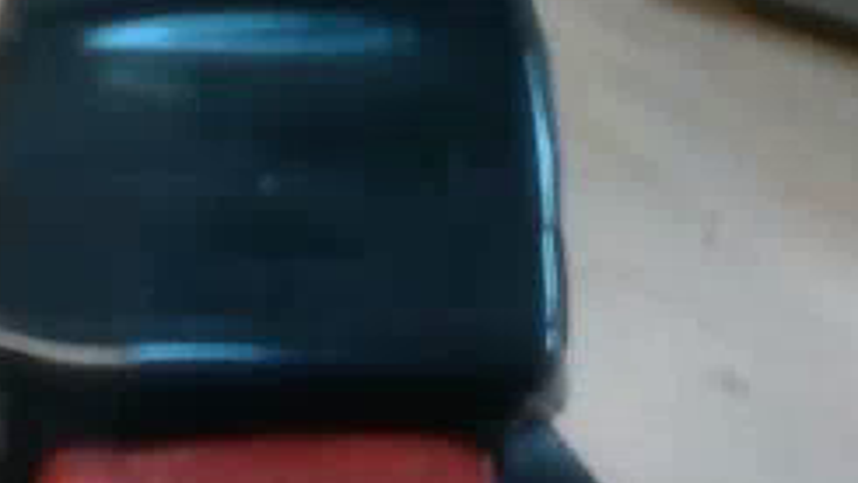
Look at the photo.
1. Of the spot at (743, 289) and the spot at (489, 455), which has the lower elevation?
The spot at (743, 289).
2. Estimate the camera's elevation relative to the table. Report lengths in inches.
~10.2 in.
